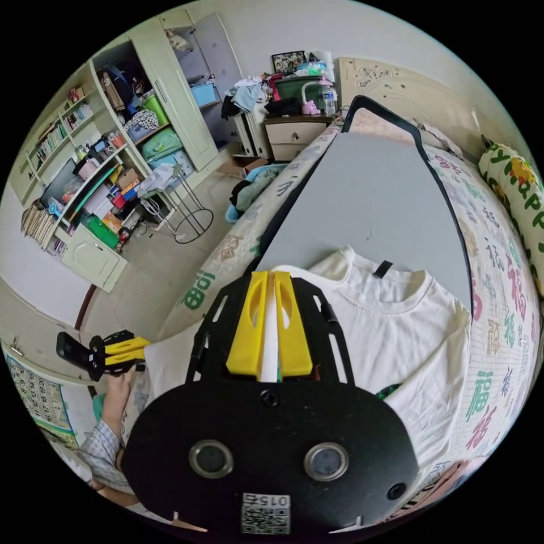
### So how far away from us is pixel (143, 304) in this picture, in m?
about 1.199 m

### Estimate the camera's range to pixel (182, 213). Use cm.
about 167.2 cm

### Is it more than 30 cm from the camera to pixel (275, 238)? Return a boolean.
true

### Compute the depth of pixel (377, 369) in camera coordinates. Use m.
about 0.208 m

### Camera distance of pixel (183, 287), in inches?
about 46.3 in

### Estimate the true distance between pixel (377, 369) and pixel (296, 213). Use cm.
about 40.1 cm

